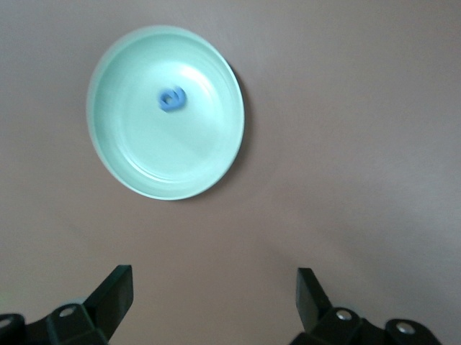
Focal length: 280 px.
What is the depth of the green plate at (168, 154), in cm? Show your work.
True span ≈ 20.1 cm
Opposite edges: (165, 26), (165, 199)
Apparent span = 199 − 26 = 173 px
Distance = focal length × true span / apparent span = 280 × 20.1 / 173 = 32.5 cm
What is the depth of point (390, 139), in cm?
30.6
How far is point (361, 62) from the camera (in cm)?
30.0
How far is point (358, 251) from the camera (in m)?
0.335
